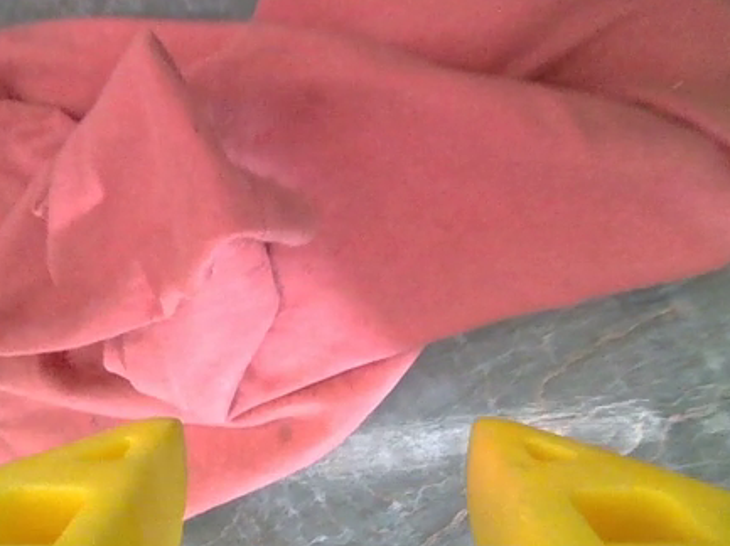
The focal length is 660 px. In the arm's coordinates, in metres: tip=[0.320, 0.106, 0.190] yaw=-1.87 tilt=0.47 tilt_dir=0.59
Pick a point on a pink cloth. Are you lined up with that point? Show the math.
Pink cloth: at (471, 118)
Where the gripper would land: (479, 242)
Gap right in the picture ≈ -0.003 m
Gap up in the picture ≈ 0.042 m
Picture right, in the arm's axes = (cos(yaw), sin(yaw)) = (cos(-1.87), sin(-1.87)) = (-0.295, -0.956)
Picture up, in the arm's axes = (-sin(yaw), cos(yaw)) = (0.956, -0.295)
Move = gap right · picture right + gap up · picture up = -0.003 · (-0.295, -0.956) + 0.042 · (0.956, -0.295) = (0.041, -0.010) m
Target = tip + move = (0.320, 0.106) + (0.041, -0.010) = (0.361, 0.096) m
Distance to move = √(0.041² + (-0.010)²) = 0.042 m
Lined up (within 0.02 m)? 0.042 ≥ 0.02, so no
